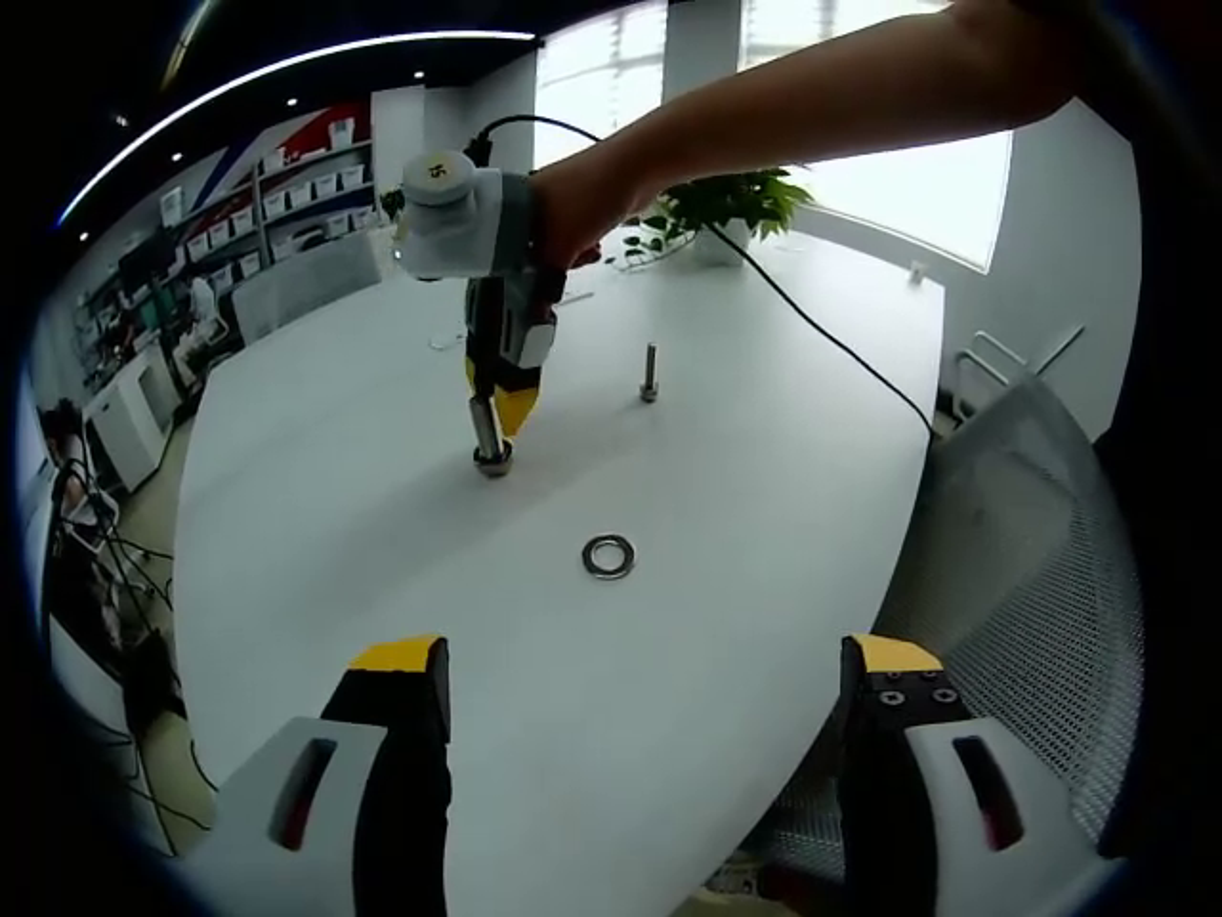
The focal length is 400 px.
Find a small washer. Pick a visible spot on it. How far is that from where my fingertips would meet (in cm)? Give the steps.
Where the fingertips would meet: at (644, 656), depth ≈ 11.6 cm
Small washer: at (596, 543), depth ≈ 26.6 cm
Ahead = object depth - fingertip depth = 26.6 - 11.6 = 15.0 cm
Right of the fingertips ≈ -2.8 cm
Down from the fingertips ≈ -0.8 cm
Distance = √(ahead² + right² + down²) = √(15.0² + (-2.8)² + (-0.8)²) = 15.3 cm
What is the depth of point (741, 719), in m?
0.180
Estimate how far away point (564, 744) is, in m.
0.168
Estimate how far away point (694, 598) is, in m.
0.238
